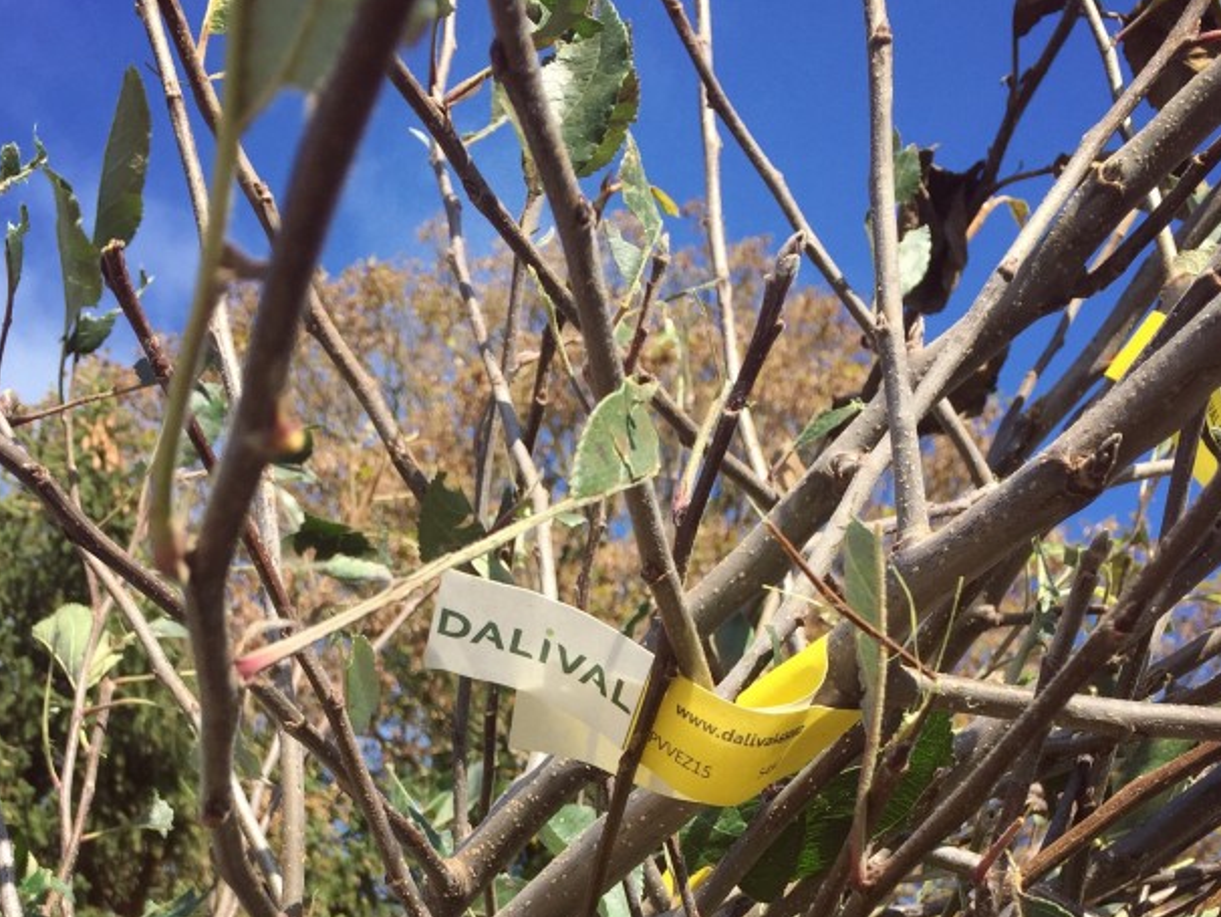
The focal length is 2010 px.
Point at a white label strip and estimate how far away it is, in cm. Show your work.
Pixel: (540, 662)
Endpoints: (436, 599), (633, 718)
Size in the image = √((633 - 436)² + (718 - 599)²) = 230 px
Actual size ≈ 6.2 cm
Distance = focal length · actual size / size in the image = 2010 · 6.2 / 230 = 54.2 cm
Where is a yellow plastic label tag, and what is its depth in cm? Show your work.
Pixel: (607, 694)
Endpoints: (430, 629), (812, 758)
Size in the image = √((812 - 430)² + (758 - 629)²) = 403 px
Actual size ≈ 10.8 cm
Distance = focal length · actual size / size in the image = 2010 · 10.8 / 403 = 53.9 cm
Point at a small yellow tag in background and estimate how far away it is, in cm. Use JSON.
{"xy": [1211, 414], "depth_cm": 66.6}
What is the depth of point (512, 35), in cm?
39.6
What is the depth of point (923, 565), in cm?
52.3
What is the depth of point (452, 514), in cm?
69.8
